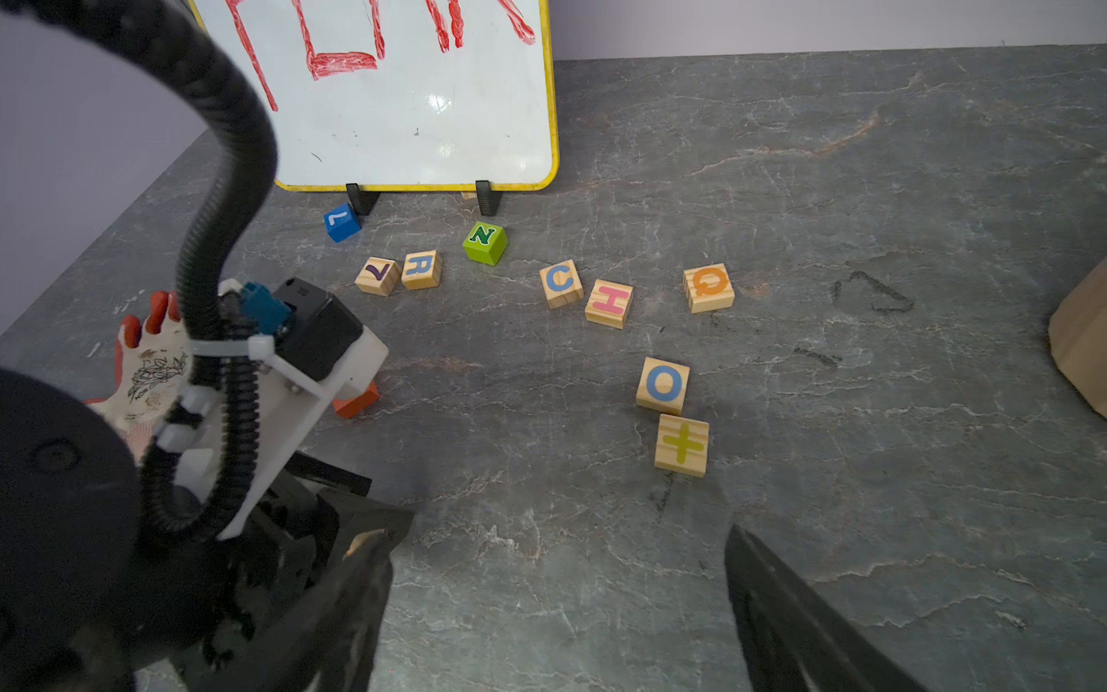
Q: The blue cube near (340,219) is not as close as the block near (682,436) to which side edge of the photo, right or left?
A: right
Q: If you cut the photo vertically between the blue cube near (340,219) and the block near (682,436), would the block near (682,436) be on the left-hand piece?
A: no
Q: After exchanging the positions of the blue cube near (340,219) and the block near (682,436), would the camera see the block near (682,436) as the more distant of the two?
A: yes
